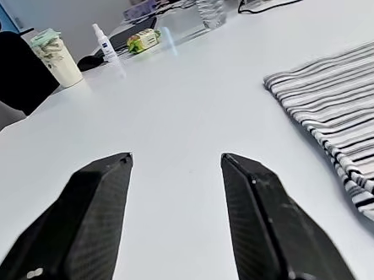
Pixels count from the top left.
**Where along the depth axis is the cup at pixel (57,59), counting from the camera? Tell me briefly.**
Looking through the camera, the cup at pixel (57,59) is about 76 centimetres away.

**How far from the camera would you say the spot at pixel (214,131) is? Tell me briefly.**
The camera is separated from the spot at pixel (214,131) by 30 centimetres.

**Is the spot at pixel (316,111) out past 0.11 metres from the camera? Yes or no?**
Yes.

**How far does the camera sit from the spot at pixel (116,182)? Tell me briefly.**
In this image, the depth of the spot at pixel (116,182) is roughly 8 centimetres.

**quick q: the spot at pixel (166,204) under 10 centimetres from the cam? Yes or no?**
No.

